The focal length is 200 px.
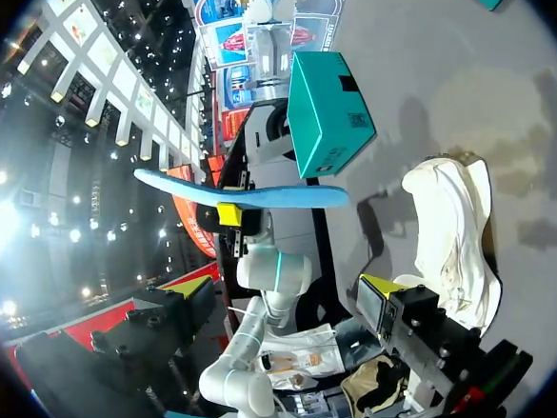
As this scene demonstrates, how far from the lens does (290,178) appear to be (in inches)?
108.92

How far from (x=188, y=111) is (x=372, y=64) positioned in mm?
8164

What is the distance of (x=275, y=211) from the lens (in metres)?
2.67

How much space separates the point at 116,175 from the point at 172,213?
8.350 ft

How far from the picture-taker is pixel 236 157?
282.1 centimetres

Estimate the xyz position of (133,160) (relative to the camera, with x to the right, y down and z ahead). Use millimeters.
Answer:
(-4437, -1468, 4894)

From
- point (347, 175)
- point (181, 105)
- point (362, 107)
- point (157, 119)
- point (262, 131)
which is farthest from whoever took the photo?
point (181, 105)

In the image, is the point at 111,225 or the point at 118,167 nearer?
the point at 111,225

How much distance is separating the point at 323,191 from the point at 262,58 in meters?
6.94

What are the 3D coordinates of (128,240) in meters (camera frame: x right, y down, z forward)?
(-4.230, 0.884, 4.475)

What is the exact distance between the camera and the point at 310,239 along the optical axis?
2652 mm

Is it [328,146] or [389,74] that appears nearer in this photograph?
[389,74]

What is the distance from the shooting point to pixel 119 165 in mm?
4336

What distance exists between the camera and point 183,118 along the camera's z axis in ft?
21.76

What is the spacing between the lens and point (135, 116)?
473.3cm

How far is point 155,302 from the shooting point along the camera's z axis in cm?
6.5

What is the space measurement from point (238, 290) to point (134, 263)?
407.0cm
